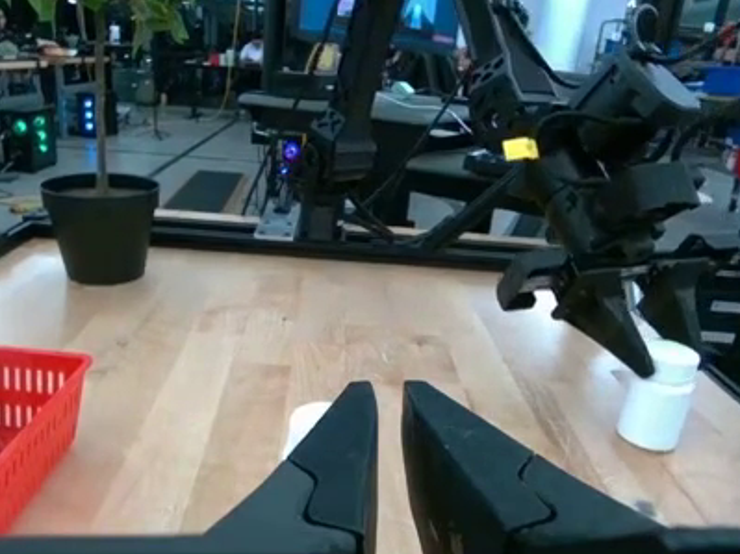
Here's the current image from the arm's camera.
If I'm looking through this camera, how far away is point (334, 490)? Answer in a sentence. The distance between the camera and point (334, 490) comes out to 2.6 in.
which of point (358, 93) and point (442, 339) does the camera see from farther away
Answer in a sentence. Between point (442, 339) and point (358, 93), the one that lies farther from the camera is point (358, 93).
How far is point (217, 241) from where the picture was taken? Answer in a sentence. The camera is separated from point (217, 241) by 29.3 in.
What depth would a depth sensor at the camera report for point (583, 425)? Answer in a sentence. Point (583, 425) is at a depth of 17.7 in.
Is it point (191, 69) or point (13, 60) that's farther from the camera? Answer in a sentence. Between point (13, 60) and point (191, 69), the one that lies farther from the camera is point (191, 69).
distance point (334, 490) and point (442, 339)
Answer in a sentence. Point (442, 339) lies at a distance from point (334, 490) of about 19.9 in.
